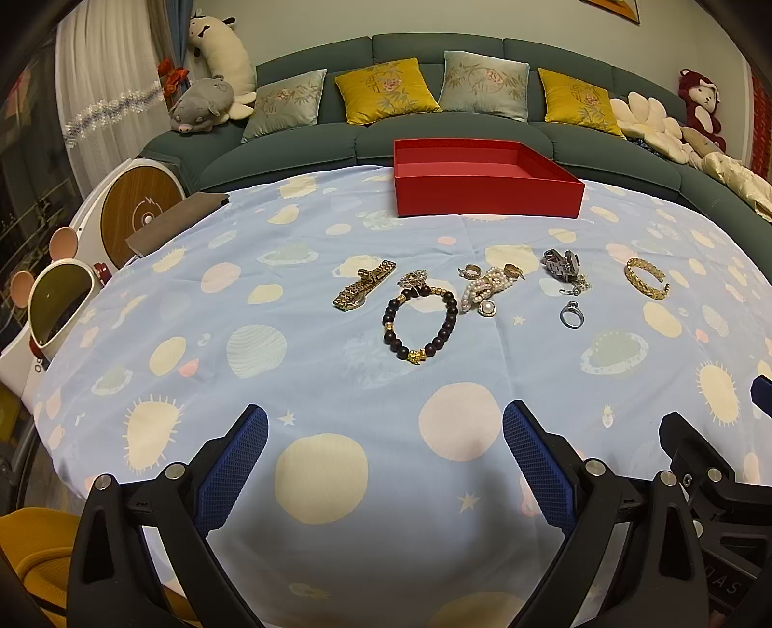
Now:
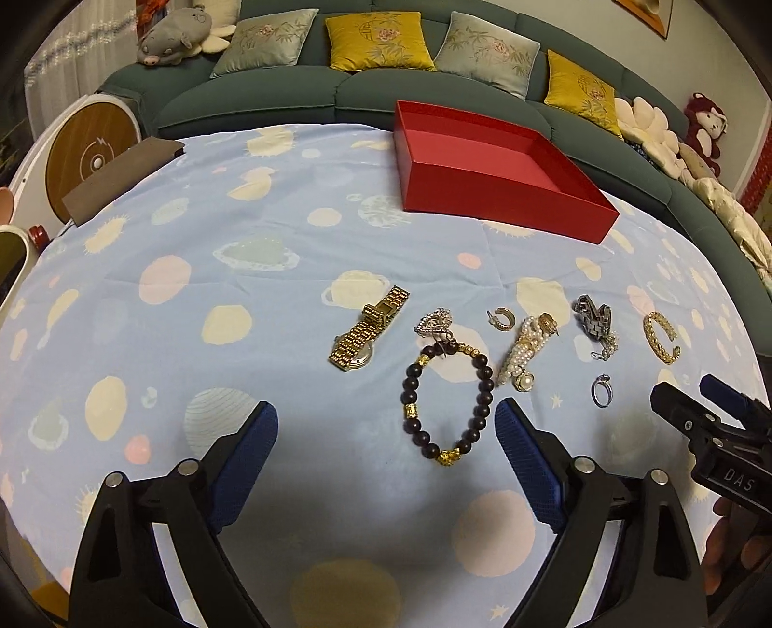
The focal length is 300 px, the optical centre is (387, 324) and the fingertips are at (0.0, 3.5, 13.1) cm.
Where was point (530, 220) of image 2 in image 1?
[505, 207]
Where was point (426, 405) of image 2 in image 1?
[402, 326]
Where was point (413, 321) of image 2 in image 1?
[397, 279]
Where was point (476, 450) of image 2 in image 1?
[442, 353]
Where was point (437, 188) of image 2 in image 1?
[419, 195]
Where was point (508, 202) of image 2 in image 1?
[479, 195]
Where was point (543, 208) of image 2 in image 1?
[510, 194]
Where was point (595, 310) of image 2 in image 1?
[560, 257]
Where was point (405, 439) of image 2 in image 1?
[384, 348]
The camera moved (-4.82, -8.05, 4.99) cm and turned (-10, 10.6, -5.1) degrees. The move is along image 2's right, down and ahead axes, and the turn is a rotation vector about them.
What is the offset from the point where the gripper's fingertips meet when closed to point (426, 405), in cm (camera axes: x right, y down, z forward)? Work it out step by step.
Match in image 1: (402, 326)
Lens distortion: small
With the camera's turn undone = (402, 326) rotated by (10, -10.6, 5.1) degrees = (348, 272)
Parallax in y = 272 − 405 = -133 px
Pixels from centre = 272 − 324 = -52 px
Depth = (focal length × move down − pixels from centre × move ahead) / parallax = (300 × (-8.05) − (-52) × 4.99) / (-133) = (-2415 − (-259.48)) / (-133) = -2155.52 / (-133) = 16.2 cm
Right of the camera ≈ 2.2 cm
Down from the camera ≈ 4.5 cm
From the fingertips = (right, down, depth) − fingertips = (2.2, 4.5, 16.2) − (0.0, 3.5, 13.1) = (2.2, 1.0, 3.1) cm
Would closing now pinch that exact spot? no
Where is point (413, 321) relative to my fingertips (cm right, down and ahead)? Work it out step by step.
Match in image 1: (397, 279)
Lens distortion: small
With the camera's turn undone = (397, 279) rotated by (10, -10.6, 5.1) degrees = (347, 221)
Parallax in y = 221 − 321 = -100 px
Pixels from centre = 221 − 324 = -103 px
Depth = (focal length × move down − pixels from centre × move ahead) / parallax = (300 × (-8.05) − (-103) × 4.99) / (-100) = (-2415 − (-513.97)) / (-100) = -1901.03 / (-100) = 19.0 cm
Right of the camera = (x − centre x) × depth / focal length = (413 − 387) × 19.0 / 300 = 1.6 cm
Down from the camera = (y − centre y) × depth / focal length = (321 − 324) × 19.0 / 300 = -0.2 cm
From the fingertips = (right, down, depth) − fingertips = (1.6, -0.2, 19.0) − (0.0, 3.5, 13.1) = (1.6, -3.7, 5.9) cm
Would closing now pinch that exact spot? no
